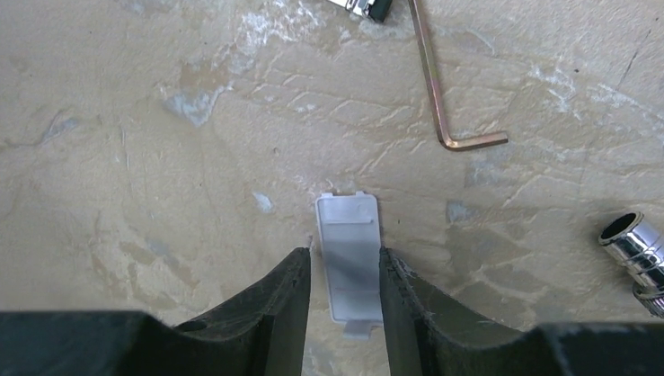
[request] For this image, determine the depth of the surface at column 359, row 53. Give it in cm.
[reply] 13.4 centimetres.
[request] How far from the surface at column 635, row 84 is the surface at column 555, row 317, in cm?
[reply] 8.4 centimetres.
[request] Which is the far one, the surface at column 535, row 72 or the surface at column 315, row 108?
[reply] The surface at column 315, row 108.
